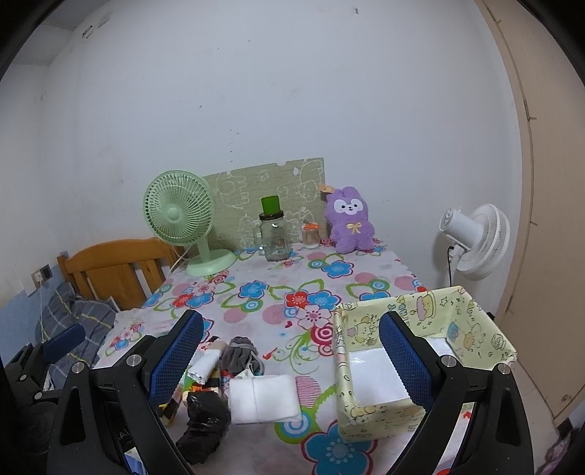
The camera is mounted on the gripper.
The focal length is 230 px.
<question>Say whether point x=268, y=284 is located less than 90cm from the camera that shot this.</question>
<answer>yep</answer>
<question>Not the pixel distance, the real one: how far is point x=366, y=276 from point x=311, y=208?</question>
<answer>about 34.0cm</answer>
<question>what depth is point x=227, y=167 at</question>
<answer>about 70.9cm</answer>
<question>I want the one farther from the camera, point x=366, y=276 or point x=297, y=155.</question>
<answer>point x=297, y=155</answer>
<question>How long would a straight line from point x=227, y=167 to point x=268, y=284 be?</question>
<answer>about 43.0cm</answer>
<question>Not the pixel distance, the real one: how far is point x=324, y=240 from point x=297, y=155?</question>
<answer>about 30.5cm</answer>
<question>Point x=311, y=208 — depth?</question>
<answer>about 76.3cm</answer>
